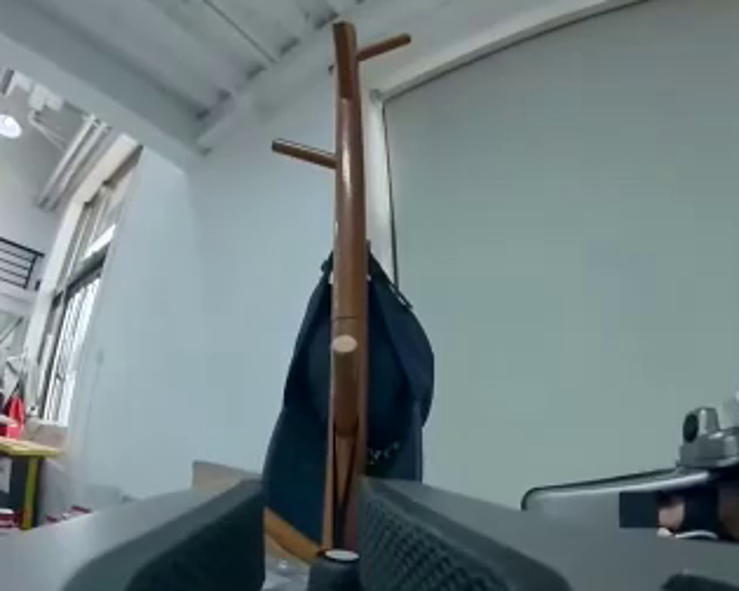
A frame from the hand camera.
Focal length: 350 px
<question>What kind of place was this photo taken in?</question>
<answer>indoors, in a room with pale walls</answer>
<question>how far pixel [571, 177] from the point located at [346, 299]
Answer in m.</question>
<answer>1.19 m</answer>
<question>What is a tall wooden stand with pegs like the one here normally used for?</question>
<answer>It is normally used for hanging up coats, bags and hats.</answer>
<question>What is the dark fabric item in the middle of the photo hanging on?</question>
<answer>a brown wooden stand</answer>
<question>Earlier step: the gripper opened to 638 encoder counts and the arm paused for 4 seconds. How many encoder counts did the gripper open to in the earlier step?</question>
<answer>The gripper opened to 638 encoder counts.</answer>
<question>Give me the direct distance from pixel [134, 207] to pixel [12, 395]. Answer in m.</question>
<answer>3.65 m</answer>
<question>0.2 m: is the point located at [346, 299] farther than that from the camera? Yes or no?</question>
<answer>Yes</answer>
<question>distance pixel [573, 45] and pixel [294, 97]
Answer in m.</question>
<answer>1.41 m</answer>
